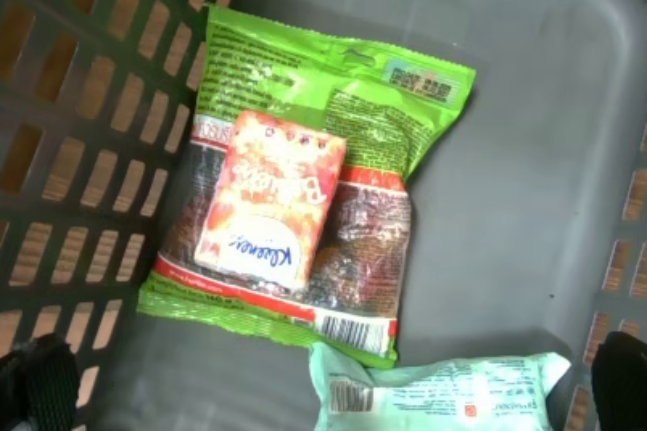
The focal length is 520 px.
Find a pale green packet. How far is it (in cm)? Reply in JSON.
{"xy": [453, 412], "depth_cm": 24.0}
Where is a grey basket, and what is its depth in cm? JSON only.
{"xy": [638, 5], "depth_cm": 27.9}
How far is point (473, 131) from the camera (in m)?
0.29
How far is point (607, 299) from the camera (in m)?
0.25
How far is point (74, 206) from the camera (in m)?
0.22
